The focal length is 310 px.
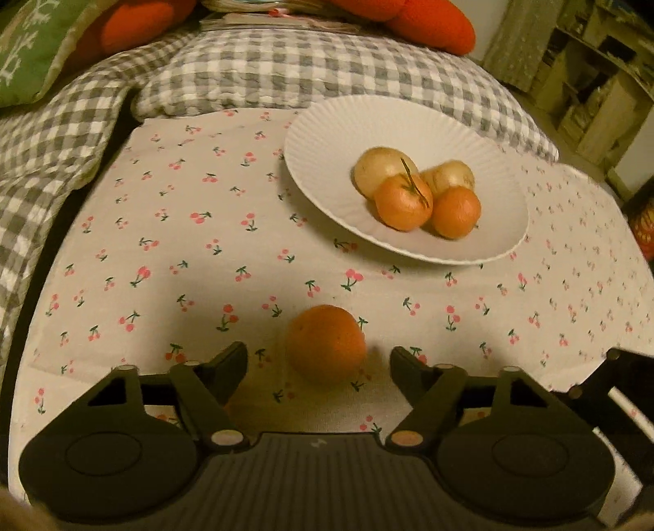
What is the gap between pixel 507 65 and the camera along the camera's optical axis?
142.1 centimetres

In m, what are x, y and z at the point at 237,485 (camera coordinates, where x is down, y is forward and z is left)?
(0.039, 0.046, 0.015)

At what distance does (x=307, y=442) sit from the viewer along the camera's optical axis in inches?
2.37

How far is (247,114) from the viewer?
0.298 m

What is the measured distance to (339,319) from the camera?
14.0 centimetres

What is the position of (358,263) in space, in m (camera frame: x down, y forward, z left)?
(-0.011, 0.215, -0.029)

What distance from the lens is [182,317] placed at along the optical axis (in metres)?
0.182

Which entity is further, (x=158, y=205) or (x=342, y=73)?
(x=342, y=73)

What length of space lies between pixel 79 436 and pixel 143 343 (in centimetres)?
13.4

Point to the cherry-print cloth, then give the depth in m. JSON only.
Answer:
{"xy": [184, 228], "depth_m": 0.219}

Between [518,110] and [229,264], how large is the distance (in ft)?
1.476

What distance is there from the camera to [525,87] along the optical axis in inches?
59.02

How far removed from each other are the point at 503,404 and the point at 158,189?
0.923 ft

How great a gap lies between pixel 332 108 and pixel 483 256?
189 millimetres

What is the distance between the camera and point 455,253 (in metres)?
0.180

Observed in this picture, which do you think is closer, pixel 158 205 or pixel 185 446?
pixel 185 446

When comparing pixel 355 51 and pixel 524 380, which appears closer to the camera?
pixel 524 380

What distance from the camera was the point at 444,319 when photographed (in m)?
0.198

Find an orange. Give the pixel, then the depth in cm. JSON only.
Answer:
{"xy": [327, 343], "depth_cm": 13.2}
